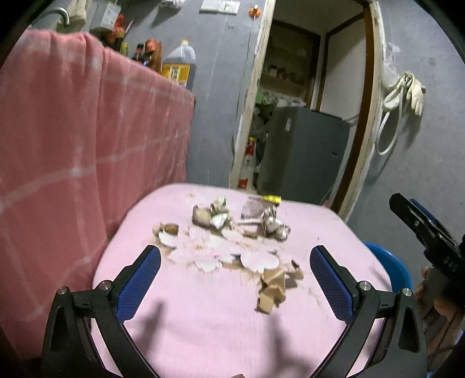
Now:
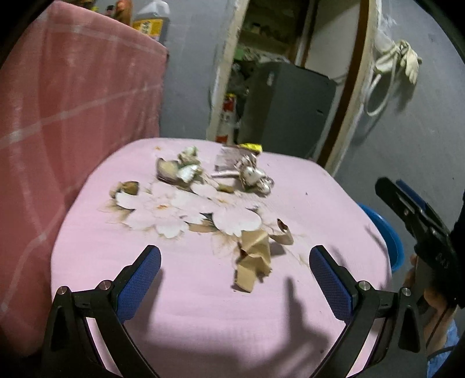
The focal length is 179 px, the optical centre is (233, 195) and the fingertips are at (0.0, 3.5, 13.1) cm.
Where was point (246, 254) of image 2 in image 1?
[267, 285]
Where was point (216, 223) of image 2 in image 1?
[243, 262]
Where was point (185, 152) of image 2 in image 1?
[216, 202]
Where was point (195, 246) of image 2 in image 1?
[227, 279]
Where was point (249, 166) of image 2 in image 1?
[270, 216]
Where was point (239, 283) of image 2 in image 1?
[261, 307]
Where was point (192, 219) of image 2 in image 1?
[224, 258]
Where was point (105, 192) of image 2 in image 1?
[147, 229]
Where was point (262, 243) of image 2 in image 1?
[279, 278]
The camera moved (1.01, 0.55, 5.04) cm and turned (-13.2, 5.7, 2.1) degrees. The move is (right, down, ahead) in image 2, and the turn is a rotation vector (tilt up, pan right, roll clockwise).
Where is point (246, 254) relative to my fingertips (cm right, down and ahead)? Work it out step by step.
Same point in image 1: (267, 285)
Lens distortion: too large to triangulate
Depth ≈ 13.9 cm
Right of the camera = (x − centre x) × depth ÷ focal length = (246 − 233) × 13.9 ÷ 179 = 1.0 cm
Down from the camera = (y − centre y) × depth ÷ focal length = (254 − 195) × 13.9 ÷ 179 = 4.6 cm
From the fingertips = (right, down, depth) − fingertips = (1.0, 4.6, 13.9) − (0.0, 3.5, 13.1) = (1.0, 1.1, 0.8) cm
Would closing now pinch that exact spot? maybe
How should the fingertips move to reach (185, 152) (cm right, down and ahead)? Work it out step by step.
Same point in image 1: (216, 202)
Lens distortion: too large to triangulate
Depth ≈ 24.3 cm
Right of the camera ≈ -6.8 cm
Down from the camera ≈ -6.2 cm
From the fingertips = (right, down, depth) − fingertips = (-6.8, -6.2, 24.3) − (0.0, 3.5, 13.1) = (-6.8, -9.7, 11.2) cm
Would closing now pinch that exact spot? no
